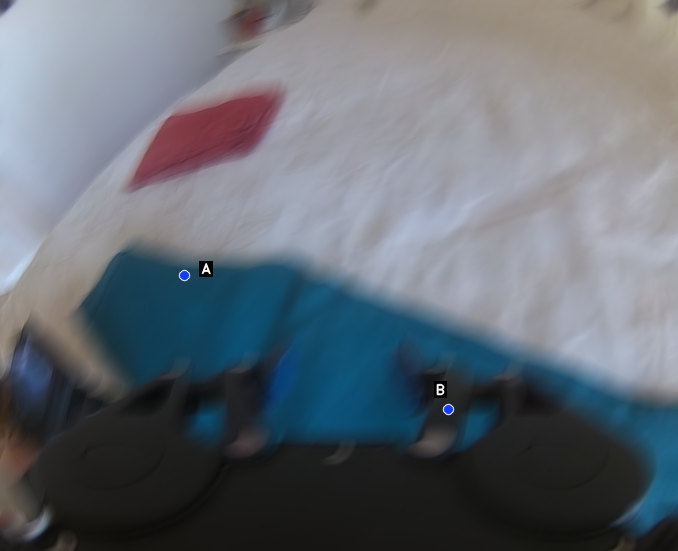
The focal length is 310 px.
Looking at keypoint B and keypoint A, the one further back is keypoint A.
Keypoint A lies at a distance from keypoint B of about 35.1 cm.
